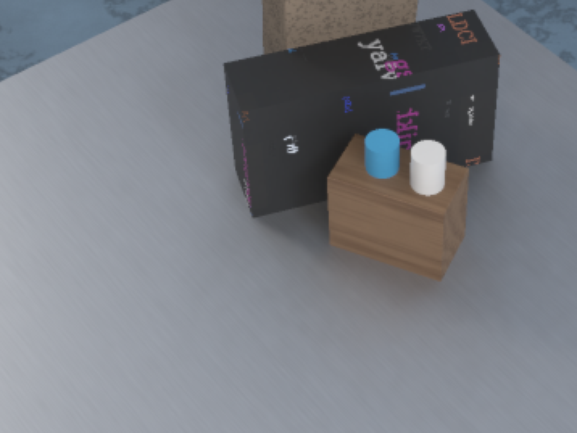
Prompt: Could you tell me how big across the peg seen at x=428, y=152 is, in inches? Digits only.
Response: 0.7

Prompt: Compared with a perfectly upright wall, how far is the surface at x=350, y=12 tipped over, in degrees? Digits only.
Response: 11

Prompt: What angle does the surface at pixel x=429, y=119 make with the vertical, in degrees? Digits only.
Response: 0

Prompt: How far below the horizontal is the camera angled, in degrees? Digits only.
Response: 48

